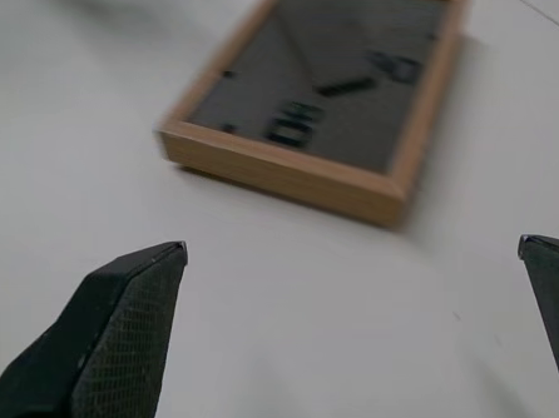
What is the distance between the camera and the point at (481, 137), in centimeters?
22.3 centimeters.
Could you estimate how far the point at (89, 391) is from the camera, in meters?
0.061 meters.
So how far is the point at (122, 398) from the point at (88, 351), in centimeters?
1.2 centimeters.
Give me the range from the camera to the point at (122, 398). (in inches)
2.8 inches.
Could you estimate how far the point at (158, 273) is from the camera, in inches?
3.4 inches.
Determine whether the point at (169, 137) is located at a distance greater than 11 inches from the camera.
No.
